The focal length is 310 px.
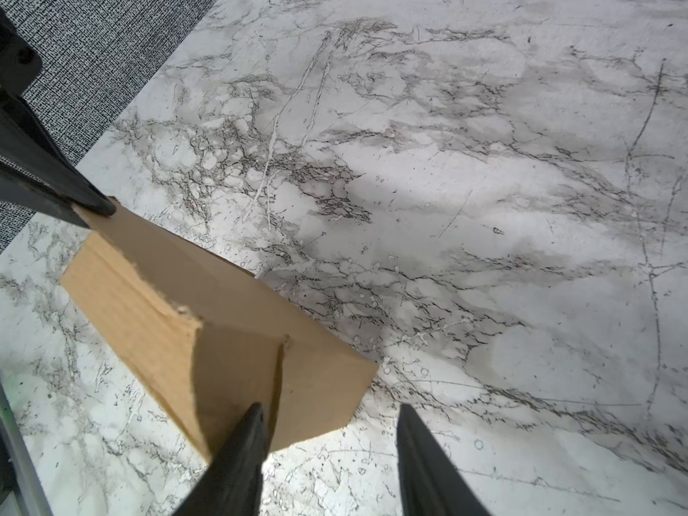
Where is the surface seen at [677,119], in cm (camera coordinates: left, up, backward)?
(-28.0, 10.8, -26.4)

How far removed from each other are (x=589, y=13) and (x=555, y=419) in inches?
15.33

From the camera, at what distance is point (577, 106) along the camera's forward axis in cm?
29.6

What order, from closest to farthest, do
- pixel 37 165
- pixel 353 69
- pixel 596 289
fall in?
pixel 37 165 < pixel 596 289 < pixel 353 69

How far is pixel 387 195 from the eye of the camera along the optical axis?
0.319 meters

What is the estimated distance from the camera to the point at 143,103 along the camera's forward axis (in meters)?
0.556

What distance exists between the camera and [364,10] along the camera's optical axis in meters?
0.460

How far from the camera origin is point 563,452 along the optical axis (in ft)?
0.666

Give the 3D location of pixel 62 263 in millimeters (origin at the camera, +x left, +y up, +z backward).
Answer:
(414, -8, -434)

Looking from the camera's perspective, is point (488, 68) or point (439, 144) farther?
point (488, 68)

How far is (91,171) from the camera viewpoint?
516 mm

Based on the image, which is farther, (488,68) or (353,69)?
(353,69)

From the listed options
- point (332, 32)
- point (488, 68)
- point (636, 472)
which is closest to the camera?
point (636, 472)

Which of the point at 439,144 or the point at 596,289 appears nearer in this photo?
the point at 596,289

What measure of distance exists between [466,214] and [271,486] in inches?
10.64

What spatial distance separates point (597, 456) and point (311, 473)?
19.1cm

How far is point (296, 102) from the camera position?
0.422 metres

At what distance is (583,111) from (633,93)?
42 mm

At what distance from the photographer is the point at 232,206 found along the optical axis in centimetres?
37.9

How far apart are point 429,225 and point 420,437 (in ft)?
0.761

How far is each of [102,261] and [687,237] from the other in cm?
35.7

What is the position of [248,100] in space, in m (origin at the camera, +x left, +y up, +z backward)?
(0.147, 0.226, -0.459)

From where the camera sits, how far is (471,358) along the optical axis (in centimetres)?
23.8
